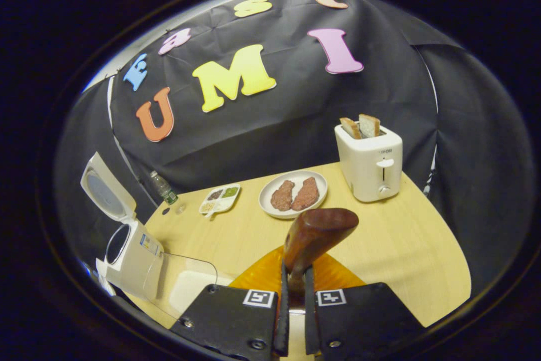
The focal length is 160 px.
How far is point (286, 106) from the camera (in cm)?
58.5
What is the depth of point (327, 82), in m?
0.518
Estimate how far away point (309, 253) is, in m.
0.081
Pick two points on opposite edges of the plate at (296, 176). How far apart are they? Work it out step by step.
Real size ≈ 20.3 cm
Edge pixels: (262, 208), (325, 178)
Size in pixels = √((325 - 262)² + (208 - 178)²) = 70 px
